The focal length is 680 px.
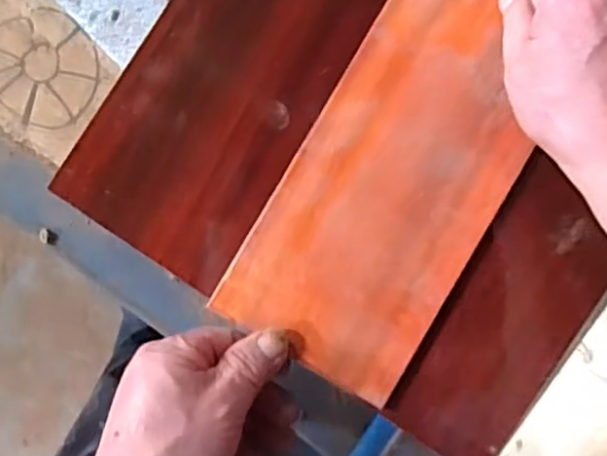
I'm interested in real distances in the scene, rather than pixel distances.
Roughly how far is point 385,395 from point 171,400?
0.411 ft

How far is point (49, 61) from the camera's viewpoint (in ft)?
1.346

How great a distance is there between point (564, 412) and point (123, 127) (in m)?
0.960

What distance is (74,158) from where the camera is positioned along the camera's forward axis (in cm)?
38.5

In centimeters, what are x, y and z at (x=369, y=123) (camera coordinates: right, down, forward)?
(3.5, -6.0, 38.7)

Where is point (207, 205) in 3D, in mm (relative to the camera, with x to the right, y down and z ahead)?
(-57, -14, 396)

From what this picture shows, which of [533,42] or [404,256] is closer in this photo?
[533,42]

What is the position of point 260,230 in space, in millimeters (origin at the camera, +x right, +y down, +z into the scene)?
(-26, 1, 390)

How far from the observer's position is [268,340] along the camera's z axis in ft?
1.246

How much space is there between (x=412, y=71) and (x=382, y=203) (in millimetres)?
75

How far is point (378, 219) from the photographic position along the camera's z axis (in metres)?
0.392

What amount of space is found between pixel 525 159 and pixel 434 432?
163 mm

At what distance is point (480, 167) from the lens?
1.295 ft

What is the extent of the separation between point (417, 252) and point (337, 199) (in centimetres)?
5.4

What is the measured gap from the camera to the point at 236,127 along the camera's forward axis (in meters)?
0.394

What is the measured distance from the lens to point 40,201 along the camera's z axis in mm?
431

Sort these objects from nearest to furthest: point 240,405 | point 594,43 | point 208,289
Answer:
point 594,43 → point 240,405 → point 208,289

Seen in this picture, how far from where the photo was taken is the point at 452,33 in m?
0.384

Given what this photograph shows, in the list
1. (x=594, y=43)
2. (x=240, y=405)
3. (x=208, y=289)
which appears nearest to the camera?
(x=594, y=43)

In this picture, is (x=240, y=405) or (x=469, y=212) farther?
(x=469, y=212)

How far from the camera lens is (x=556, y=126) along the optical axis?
332 millimetres

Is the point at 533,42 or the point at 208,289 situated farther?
the point at 208,289

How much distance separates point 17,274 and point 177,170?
95.7cm
